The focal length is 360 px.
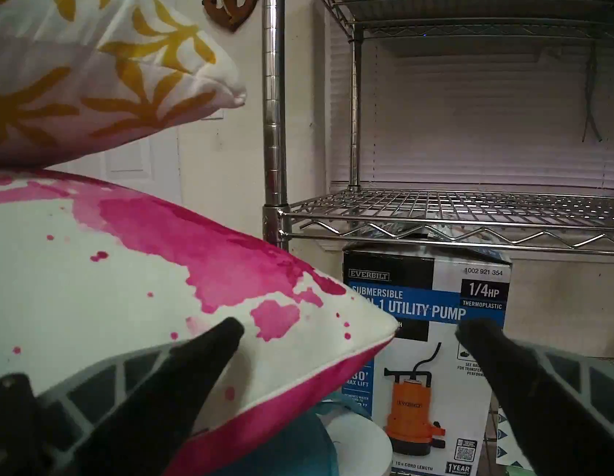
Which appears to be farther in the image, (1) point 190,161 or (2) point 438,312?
(1) point 190,161

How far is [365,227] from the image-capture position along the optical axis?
1.319 feet

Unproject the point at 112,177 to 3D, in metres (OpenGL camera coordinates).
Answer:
(-0.648, 0.200, -1.186)

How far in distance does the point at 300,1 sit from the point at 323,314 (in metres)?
0.930

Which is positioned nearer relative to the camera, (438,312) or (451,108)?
(438,312)

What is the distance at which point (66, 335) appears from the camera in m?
0.107

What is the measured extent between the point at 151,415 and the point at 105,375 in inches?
0.54

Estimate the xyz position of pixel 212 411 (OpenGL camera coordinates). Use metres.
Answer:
(-0.034, -0.060, -0.122)

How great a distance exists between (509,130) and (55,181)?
93.1 cm

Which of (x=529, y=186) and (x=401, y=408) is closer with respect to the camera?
(x=401, y=408)

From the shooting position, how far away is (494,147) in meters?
0.836

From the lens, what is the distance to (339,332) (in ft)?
0.537

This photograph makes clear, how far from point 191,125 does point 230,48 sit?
0.779ft

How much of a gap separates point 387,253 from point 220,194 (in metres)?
0.709

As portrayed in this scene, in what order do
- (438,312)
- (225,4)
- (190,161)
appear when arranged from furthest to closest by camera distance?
(190,161)
(225,4)
(438,312)

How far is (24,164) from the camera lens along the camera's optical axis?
0.568 ft

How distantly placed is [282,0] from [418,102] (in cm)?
60.8

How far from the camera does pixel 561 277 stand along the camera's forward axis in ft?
2.518

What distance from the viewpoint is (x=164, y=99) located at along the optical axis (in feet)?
0.589

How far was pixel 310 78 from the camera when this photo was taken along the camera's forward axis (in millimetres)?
878

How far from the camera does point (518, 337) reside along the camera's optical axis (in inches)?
32.65

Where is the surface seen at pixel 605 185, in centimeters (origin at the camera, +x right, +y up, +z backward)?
(73.5, 13.3, -74.9)

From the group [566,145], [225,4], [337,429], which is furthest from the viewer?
[225,4]
